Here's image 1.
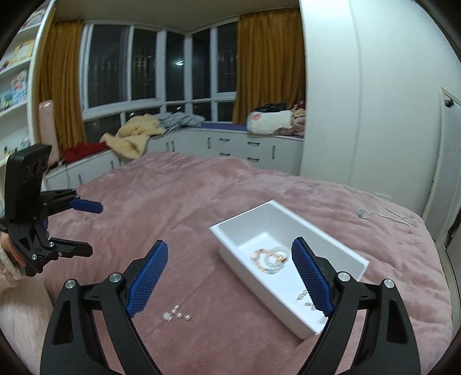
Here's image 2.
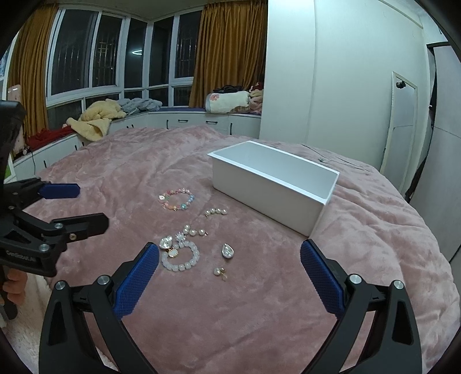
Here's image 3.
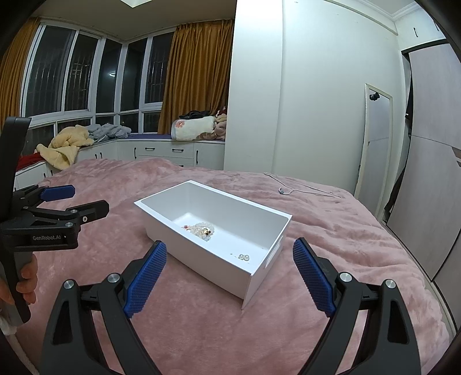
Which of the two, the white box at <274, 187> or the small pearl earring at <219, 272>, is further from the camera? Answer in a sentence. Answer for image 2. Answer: The white box is deeper.
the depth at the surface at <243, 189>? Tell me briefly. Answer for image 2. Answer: Somewhere near 40 centimeters.
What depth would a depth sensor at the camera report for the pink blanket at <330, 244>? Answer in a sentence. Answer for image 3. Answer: I'd estimate 38 centimeters.
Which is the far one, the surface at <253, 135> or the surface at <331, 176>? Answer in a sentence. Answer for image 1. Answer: The surface at <253, 135> sits farther back.
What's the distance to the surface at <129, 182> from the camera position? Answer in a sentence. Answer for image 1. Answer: The camera is 78 centimeters from the surface at <129, 182>.
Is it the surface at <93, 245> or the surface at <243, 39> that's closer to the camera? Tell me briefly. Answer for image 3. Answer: The surface at <93, 245>, it seems.
